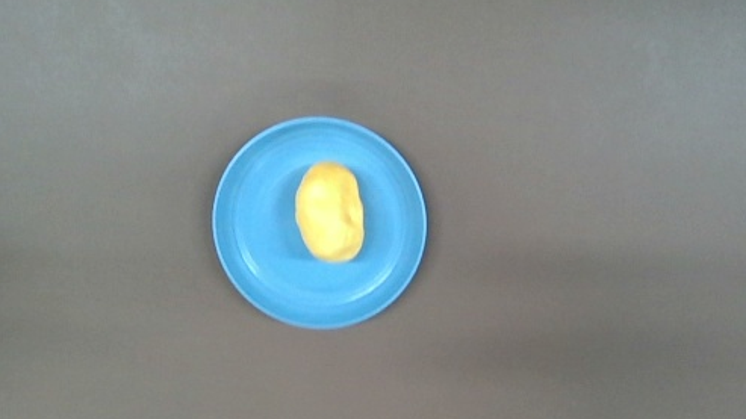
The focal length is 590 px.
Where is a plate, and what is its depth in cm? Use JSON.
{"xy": [250, 260], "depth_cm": 56.5}
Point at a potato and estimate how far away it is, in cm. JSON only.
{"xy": [329, 211], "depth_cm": 50.4}
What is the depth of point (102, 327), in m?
0.586
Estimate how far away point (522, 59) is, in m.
0.537
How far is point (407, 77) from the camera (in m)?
0.537
